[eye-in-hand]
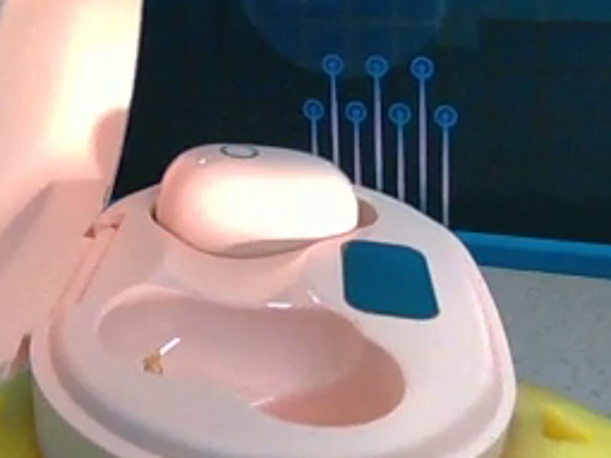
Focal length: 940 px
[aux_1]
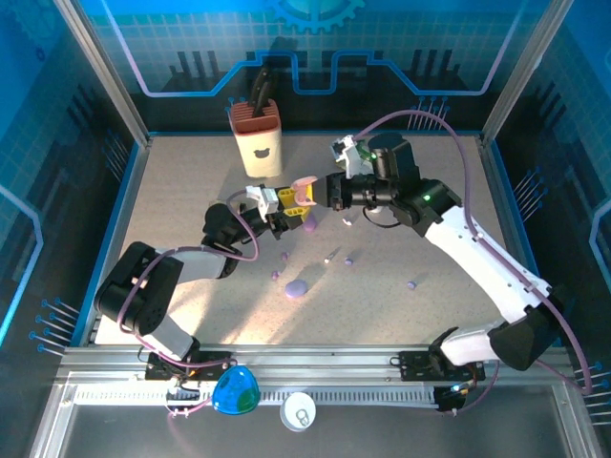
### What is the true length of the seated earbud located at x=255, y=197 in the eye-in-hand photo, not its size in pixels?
21 mm

